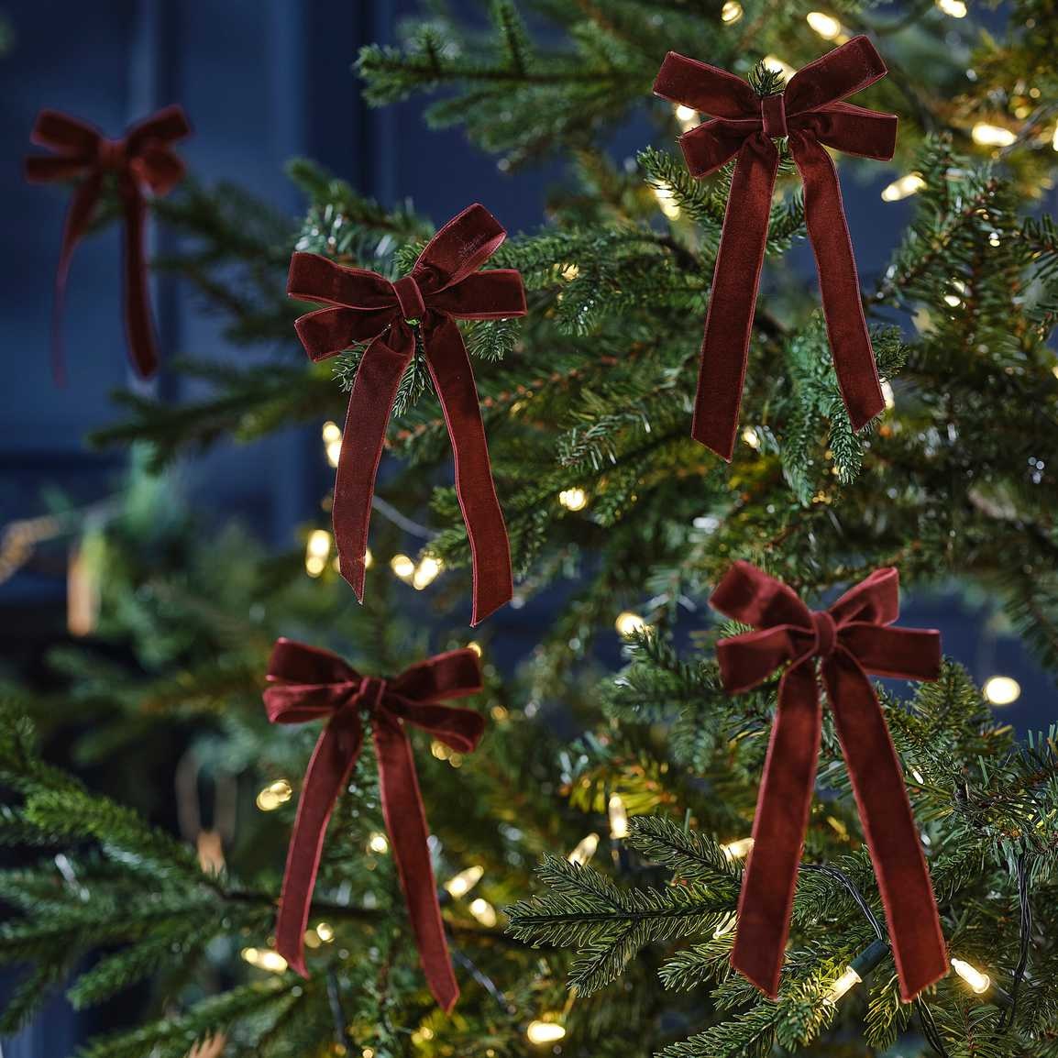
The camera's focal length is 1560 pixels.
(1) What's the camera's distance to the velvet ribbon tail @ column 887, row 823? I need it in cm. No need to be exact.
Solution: roughly 58 cm
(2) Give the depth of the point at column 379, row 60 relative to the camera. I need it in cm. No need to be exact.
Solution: roughly 75 cm
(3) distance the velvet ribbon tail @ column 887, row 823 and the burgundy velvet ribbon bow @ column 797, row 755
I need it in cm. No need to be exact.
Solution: roughly 4 cm
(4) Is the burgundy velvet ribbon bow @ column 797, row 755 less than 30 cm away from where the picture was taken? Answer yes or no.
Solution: no
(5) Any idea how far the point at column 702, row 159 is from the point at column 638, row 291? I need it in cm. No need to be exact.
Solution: roughly 8 cm
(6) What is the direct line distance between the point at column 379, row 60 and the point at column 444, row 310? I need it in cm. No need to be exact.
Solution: roughly 18 cm
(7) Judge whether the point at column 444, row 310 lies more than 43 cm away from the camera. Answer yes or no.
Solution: yes
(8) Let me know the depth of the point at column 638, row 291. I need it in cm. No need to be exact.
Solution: roughly 68 cm
